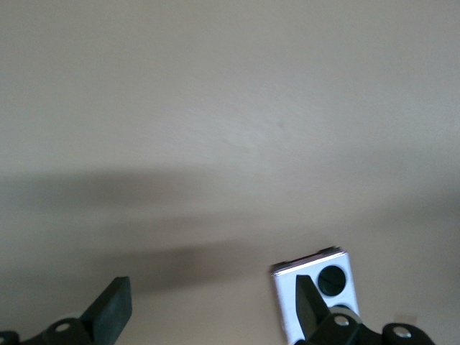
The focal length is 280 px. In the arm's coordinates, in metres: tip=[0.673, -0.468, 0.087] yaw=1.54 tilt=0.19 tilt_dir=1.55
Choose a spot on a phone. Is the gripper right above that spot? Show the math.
Phone: pixel (284, 302)
Spot straight below the gripper: (201, 235)
Error right in the picture ≈ 0.075 m
Error up in the picture ≈ -0.067 m
Picture right, in the arm's axes = (cos(yaw), sin(yaw)) = (cos(1.54), sin(1.54)) = (0.031, 1.000)
Picture up, in the arm's axes = (-sin(yaw), cos(yaw)) = (-1.000, 0.031)
Move = error right × picture right + error up × picture up = 0.075 × (0.031, 1.000) + (-0.067) × (-1.000, 0.031) = (0.069, 0.073) m
Target = tip + move = (0.673, -0.468) + (0.069, 0.073) = (0.742, -0.395) m
Length of the move = √(0.069² + 0.073²) = 0.100 m
Lined up (within 0.02 m)? 0.100 ≥ 0.02, so no
